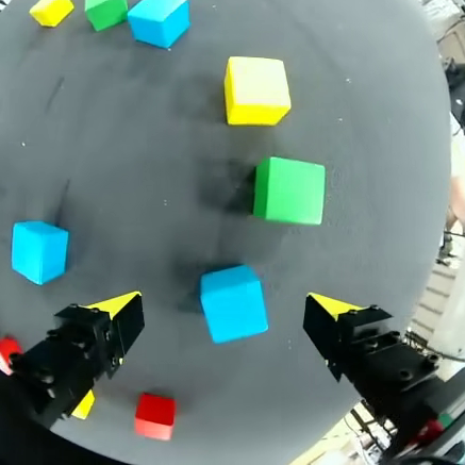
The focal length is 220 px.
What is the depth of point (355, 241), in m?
0.141
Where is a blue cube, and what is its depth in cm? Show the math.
Pixel: (234, 303)
Edge pixels: (202, 310), (263, 297)
Size in pixels = √((263 - 202)² + (310 - 297)²) = 62 px
Physical size ≈ 3.0 cm
Depth = focal length × physical size / size in pixels = 220 × 3.0 / 62 = 10.6 cm
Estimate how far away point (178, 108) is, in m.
0.126
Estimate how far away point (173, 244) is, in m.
0.130
